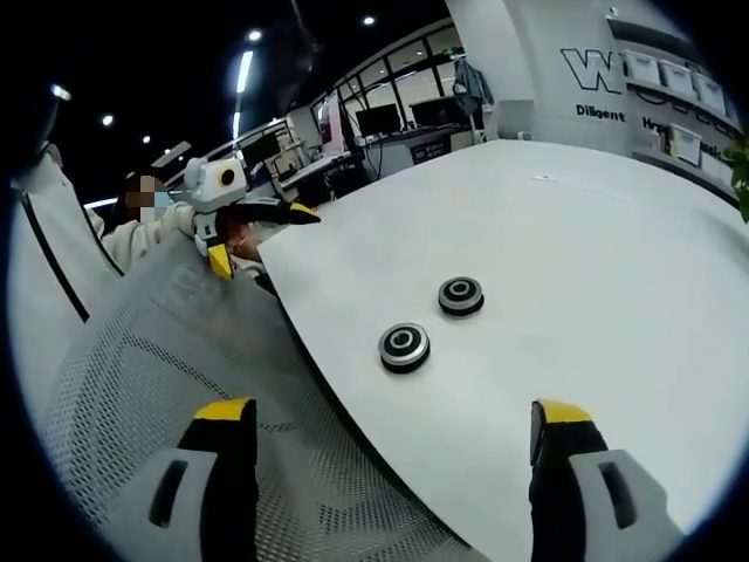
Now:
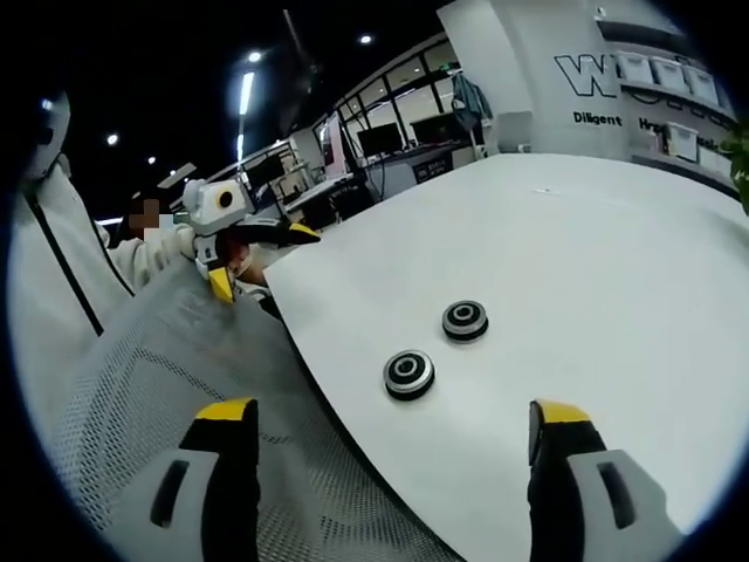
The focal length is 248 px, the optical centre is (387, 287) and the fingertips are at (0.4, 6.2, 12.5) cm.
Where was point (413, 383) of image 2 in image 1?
[408, 356]
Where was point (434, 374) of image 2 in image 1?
[430, 347]
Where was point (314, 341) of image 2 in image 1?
[308, 316]
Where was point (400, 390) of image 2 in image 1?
[395, 362]
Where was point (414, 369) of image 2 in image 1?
[410, 342]
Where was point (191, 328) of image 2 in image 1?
[185, 303]
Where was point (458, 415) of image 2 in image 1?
[453, 391]
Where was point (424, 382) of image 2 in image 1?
[419, 355]
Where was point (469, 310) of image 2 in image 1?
[466, 286]
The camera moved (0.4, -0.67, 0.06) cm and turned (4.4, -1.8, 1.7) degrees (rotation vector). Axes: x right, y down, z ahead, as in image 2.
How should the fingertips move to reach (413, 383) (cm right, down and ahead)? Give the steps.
Match in image 1: (408, 356)
Lens distortion: small
With the camera's turn undone = (408, 356) rotated by (-4.4, 1.8, -1.7) degrees = (419, 376)
Shift in y = 376 − 383 = -7 px, too small to triangulate
Depth by eye ≈ 18.2 cm
Right of the camera ≈ 2.0 cm
Down from the camera ≈ 7.5 cm
From the fingertips = (right, down, depth) − fingertips = (2.0, 7.5, 18.2) − (0.4, 6.2, 12.5) = (1.6, 1.3, 5.7) cm
Between the fingers? no
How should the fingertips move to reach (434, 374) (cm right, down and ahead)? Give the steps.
Match in image 1: (430, 347)
Lens distortion: small
With the camera's turn undone = (430, 347) rotated by (-4.4, 1.8, -1.7) degrees = (441, 367)
Shift in x = 441 − 434 = 7 px, too small to triangulate
Depth by eye ≈ 19.5 cm
Right of the camera ≈ 4.0 cm
Down from the camera ≈ 7.2 cm
From the fingertips = (right, down, depth) − fingertips = (4.0, 7.2, 19.5) − (0.4, 6.2, 12.5) = (3.6, 1.0, 7.0) cm
Between the fingers? no
